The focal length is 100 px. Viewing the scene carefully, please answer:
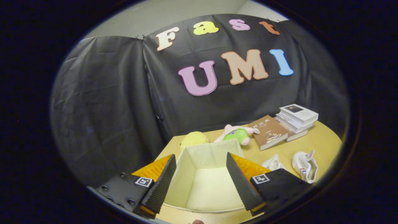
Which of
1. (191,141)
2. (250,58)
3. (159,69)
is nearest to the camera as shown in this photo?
(191,141)

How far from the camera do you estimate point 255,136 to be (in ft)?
1.636

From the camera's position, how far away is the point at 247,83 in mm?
757

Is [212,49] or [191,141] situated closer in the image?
[191,141]

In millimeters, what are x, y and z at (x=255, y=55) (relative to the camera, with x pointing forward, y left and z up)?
(649, -471, 603)

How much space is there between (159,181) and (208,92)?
839 mm

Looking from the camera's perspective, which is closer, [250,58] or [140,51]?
[250,58]

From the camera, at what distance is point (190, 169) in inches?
13.18

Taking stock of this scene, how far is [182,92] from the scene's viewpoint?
895 mm

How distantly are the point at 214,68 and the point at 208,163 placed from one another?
2.593 feet

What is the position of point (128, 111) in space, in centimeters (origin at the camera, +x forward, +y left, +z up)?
(72.5, 63.8, 4.6)

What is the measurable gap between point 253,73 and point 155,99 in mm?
979

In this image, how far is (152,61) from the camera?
2.767 ft

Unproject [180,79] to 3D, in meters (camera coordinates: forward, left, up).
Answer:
(0.856, 0.186, 0.377)

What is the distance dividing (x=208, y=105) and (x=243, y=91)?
0.333 metres

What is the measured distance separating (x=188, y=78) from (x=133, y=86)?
21.61 inches

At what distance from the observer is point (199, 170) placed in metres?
0.377

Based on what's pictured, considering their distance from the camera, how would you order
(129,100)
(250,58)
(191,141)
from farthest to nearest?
(129,100) → (250,58) → (191,141)

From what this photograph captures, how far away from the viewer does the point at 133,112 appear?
2.556ft

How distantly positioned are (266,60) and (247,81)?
1.060 feet

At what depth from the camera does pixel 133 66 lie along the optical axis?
2.563 ft

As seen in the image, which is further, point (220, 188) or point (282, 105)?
point (282, 105)

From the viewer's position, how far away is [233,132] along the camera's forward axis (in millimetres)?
475
